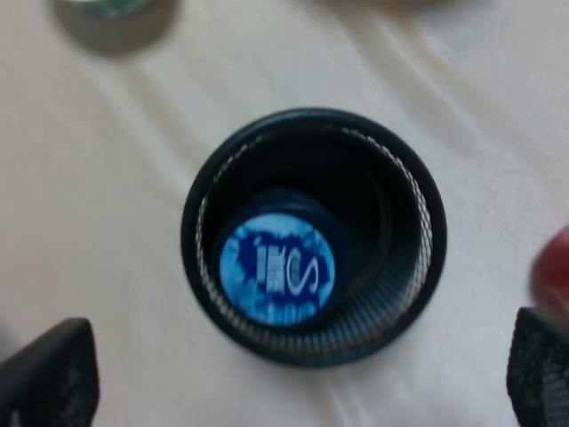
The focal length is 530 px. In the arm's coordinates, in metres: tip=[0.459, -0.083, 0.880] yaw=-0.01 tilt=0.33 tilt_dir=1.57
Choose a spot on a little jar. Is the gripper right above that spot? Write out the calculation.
Little jar: pixel (276, 268)
Going straight down, the gripper lands at: (296, 294)
Offset right in the picture ≈ -0.007 m
Offset up in the picture ≈ 0.009 m
Picture right, in the arm's axes = (cos(yaw), sin(yaw)) = (cos(-0.01), sin(-0.01)) = (1.000, -0.010)
Picture up, in the arm's axes = (-sin(yaw), cos(yaw)) = (0.010, 1.000)
Move = offset right × picture right + offset up × picture up = -0.007 × (1.000, -0.010) + 0.009 × (0.010, 1.000) = (-0.007, 0.009) m
Goal = tip + move = (0.459, -0.083) + (-0.007, 0.009) = (0.452, -0.074) m
Distance to move = √((-0.007)² + 0.009²) = 0.011 m
Lined up (within 0.02 m)? 0.011 < 0.02, so yes
